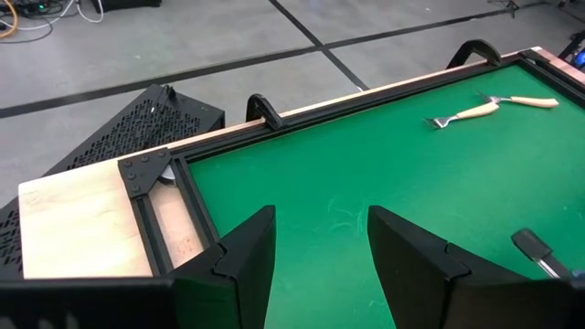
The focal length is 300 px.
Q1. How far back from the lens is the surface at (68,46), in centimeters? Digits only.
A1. 184.3

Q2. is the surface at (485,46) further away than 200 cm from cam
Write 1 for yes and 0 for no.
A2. 0

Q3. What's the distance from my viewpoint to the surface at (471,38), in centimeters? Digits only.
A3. 279.3

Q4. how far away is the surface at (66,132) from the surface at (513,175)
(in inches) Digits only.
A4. 70.3

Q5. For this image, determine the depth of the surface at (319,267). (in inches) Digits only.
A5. 13.7

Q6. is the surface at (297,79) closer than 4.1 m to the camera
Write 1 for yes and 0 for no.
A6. 1

